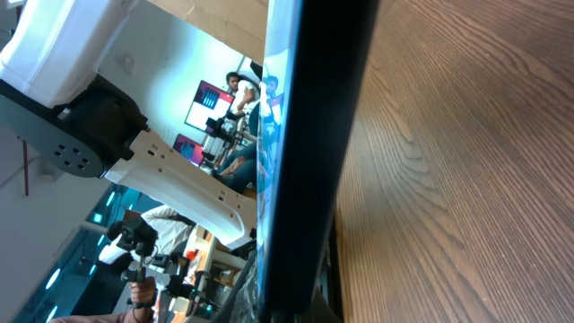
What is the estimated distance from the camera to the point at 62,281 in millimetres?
3509

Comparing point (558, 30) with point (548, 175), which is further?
point (558, 30)

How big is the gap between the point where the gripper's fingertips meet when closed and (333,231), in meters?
0.44

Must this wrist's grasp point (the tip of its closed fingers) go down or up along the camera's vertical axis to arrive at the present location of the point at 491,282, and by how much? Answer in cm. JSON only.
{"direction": "down", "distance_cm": 7.3}

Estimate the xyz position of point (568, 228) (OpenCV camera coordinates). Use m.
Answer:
(0.222, 0.053, 0.226)

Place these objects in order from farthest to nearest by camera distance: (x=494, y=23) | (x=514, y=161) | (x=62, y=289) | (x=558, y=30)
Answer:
(x=62, y=289)
(x=494, y=23)
(x=558, y=30)
(x=514, y=161)

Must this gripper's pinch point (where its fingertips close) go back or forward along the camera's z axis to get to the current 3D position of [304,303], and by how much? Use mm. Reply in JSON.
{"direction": "back", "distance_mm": 35}

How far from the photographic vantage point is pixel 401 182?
0.42m

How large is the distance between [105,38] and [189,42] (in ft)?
13.17

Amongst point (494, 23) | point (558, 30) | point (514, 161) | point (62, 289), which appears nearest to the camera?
point (514, 161)

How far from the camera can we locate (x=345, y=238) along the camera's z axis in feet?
1.56

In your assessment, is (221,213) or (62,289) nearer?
(221,213)

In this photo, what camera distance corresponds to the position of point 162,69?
3932 mm

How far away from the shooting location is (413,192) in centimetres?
38.8

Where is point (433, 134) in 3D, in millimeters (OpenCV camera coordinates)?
(207, -36, 402)

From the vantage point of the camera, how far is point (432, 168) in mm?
375

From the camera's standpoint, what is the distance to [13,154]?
349.4 cm

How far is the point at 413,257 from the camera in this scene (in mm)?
340

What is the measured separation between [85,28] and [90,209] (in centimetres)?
445.7

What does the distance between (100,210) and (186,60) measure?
2.34 metres

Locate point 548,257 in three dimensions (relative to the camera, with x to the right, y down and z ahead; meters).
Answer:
(0.209, 0.077, 0.228)

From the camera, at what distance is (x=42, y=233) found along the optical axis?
3.52 metres

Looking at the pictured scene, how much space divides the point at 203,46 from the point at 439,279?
13.409 ft

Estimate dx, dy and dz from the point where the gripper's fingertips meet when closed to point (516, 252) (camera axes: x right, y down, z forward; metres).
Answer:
(0.201, 0.045, 0.154)

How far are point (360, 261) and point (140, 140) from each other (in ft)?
1.09

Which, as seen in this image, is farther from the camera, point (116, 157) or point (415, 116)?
point (415, 116)

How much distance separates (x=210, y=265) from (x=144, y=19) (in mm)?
3578
